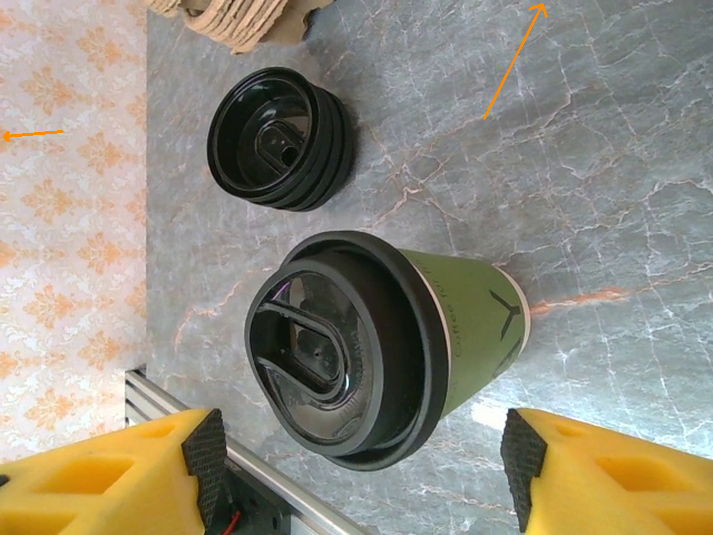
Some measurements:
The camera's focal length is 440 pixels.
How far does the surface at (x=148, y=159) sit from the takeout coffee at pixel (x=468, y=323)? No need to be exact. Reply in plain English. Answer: Around 22 in.
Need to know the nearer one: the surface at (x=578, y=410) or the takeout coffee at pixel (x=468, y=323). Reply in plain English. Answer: The takeout coffee at pixel (x=468, y=323) sits closer.
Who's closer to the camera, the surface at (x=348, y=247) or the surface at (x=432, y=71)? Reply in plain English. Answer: The surface at (x=348, y=247) is closer to the camera.
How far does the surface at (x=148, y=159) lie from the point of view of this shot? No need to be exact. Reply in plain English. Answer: The surface at (x=148, y=159) sits about 23 in away.
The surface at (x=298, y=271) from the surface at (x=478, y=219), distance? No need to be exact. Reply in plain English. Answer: Just about 5 in.
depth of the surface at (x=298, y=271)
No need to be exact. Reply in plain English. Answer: That's 6 in.
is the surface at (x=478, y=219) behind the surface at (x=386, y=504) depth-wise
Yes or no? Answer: no
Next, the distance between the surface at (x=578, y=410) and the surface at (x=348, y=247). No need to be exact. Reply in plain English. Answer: ~6 in
